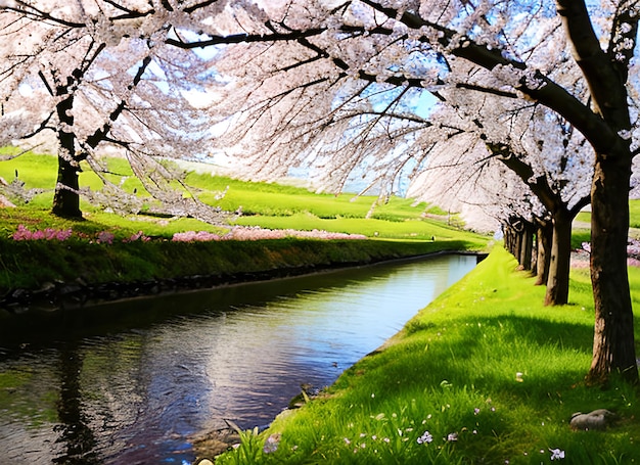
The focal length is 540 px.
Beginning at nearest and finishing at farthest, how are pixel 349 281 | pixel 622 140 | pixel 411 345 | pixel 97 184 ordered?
pixel 622 140, pixel 411 345, pixel 349 281, pixel 97 184

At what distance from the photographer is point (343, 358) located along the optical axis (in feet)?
35.6

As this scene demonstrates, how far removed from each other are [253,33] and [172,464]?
15.3 ft

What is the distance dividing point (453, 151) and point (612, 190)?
393 inches

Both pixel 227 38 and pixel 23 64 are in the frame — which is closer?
pixel 227 38

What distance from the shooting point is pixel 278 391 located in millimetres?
8422

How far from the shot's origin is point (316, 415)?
231 inches

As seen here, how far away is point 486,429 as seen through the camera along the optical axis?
16.0 feet

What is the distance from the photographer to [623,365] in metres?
6.01

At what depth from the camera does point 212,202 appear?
208 ft

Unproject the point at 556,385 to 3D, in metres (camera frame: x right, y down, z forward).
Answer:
(2.68, 1.74, 6.13)

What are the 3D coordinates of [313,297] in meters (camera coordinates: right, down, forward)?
(-0.24, 2.38, 19.69)

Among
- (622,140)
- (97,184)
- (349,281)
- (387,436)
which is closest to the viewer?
(387,436)

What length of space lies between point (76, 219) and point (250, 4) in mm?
17683

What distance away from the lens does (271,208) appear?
72250 mm

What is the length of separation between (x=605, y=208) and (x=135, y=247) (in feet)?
52.0

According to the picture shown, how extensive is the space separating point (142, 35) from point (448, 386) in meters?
4.66

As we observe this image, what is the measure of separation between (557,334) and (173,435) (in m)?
6.05

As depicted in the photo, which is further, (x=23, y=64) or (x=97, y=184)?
(x=97, y=184)

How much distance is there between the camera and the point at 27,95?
22172 millimetres

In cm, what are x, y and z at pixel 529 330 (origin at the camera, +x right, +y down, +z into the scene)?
(342, 161, 885)

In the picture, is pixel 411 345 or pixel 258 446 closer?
pixel 258 446

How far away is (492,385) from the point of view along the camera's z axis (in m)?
6.08
